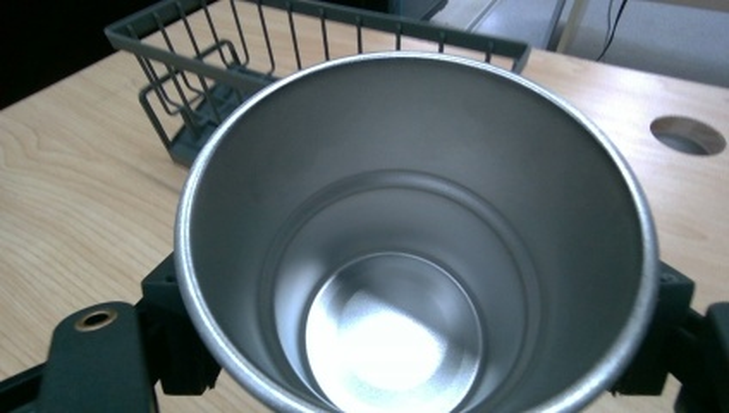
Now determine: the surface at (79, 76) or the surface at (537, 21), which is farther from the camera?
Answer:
the surface at (537, 21)
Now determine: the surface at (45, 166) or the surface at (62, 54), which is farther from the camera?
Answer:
the surface at (62, 54)
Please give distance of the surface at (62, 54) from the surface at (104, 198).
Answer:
803 millimeters
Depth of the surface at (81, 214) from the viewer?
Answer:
267 millimeters
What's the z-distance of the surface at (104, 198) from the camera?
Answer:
276 millimeters
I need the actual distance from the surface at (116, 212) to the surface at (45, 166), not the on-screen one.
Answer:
98 millimeters
